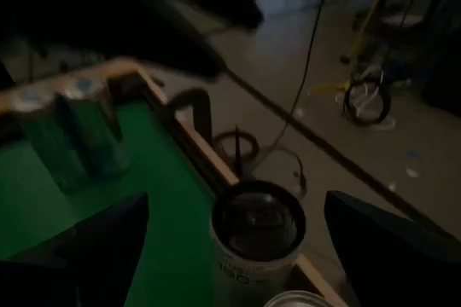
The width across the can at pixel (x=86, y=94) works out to 4.8 cm.
